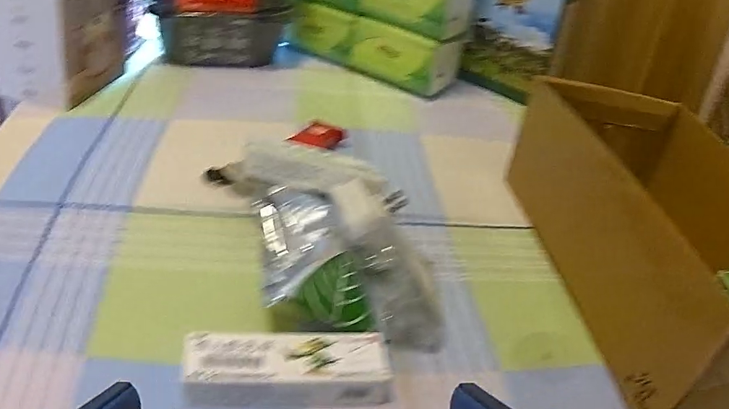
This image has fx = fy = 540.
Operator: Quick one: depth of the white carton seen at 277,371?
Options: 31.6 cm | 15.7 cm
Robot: 31.6 cm
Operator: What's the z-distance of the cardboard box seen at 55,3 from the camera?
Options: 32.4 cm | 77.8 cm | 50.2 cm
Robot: 50.2 cm
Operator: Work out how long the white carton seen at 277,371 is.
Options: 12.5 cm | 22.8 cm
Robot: 12.5 cm
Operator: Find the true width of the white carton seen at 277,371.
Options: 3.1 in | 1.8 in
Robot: 1.8 in
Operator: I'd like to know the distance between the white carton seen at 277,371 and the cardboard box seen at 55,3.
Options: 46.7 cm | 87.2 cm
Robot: 46.7 cm
